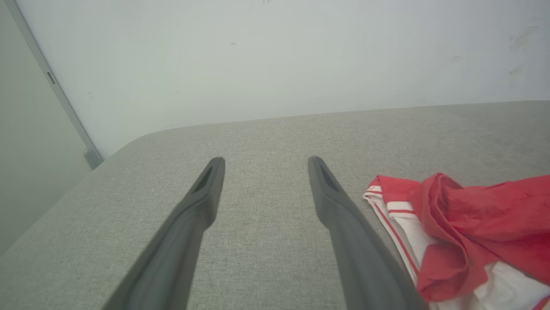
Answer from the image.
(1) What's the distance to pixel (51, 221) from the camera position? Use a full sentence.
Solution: The range from the camera to pixel (51, 221) is 11.3in.
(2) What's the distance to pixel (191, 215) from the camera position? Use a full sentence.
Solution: The range from the camera to pixel (191, 215) is 3.0in.
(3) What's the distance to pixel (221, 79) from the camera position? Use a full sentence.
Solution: The range from the camera to pixel (221, 79) is 26.0in.
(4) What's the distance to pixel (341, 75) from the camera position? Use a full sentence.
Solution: The range from the camera to pixel (341, 75) is 25.3in.
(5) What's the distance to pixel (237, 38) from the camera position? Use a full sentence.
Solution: The range from the camera to pixel (237, 38) is 23.6in.
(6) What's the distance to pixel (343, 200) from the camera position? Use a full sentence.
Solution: The range from the camera to pixel (343, 200) is 3.0in.
